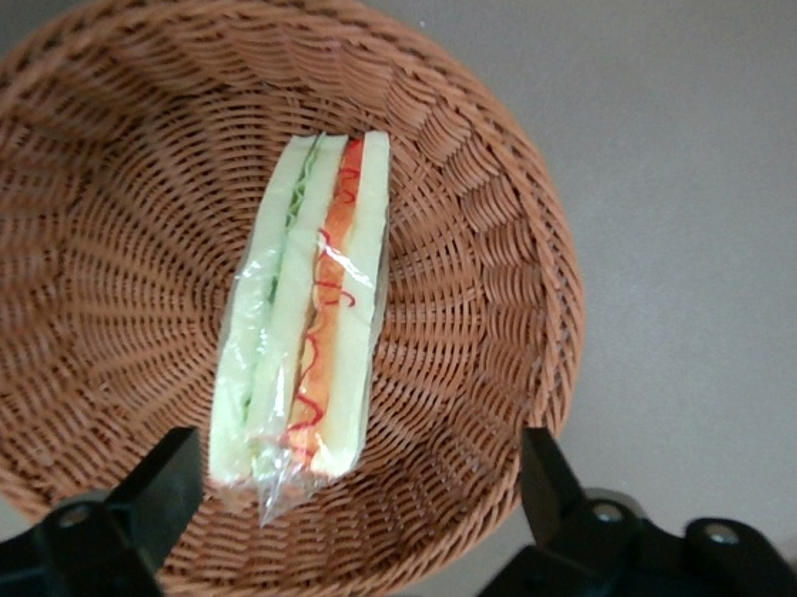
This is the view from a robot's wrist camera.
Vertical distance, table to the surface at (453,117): 5.1 cm
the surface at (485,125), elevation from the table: 6.0 cm
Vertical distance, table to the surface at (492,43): 0.0 cm
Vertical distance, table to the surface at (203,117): 1.8 cm
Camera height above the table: 28.5 cm
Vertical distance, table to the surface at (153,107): 2.7 cm
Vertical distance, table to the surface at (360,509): 2.0 cm
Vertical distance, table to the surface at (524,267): 4.1 cm
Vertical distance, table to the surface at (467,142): 4.3 cm
